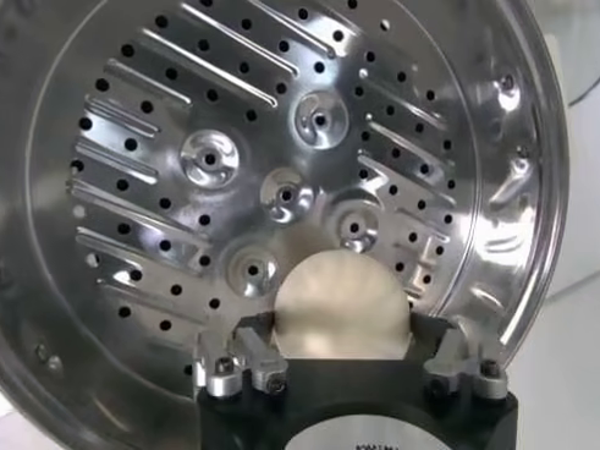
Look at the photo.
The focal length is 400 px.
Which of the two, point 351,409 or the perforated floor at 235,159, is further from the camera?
perforated floor at 235,159
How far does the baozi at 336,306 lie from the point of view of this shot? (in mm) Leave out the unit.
220
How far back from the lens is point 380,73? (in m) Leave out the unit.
0.256
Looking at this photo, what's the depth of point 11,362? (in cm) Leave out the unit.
17.0
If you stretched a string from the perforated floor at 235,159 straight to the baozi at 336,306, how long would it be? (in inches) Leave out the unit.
4.2
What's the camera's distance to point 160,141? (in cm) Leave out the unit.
23.3
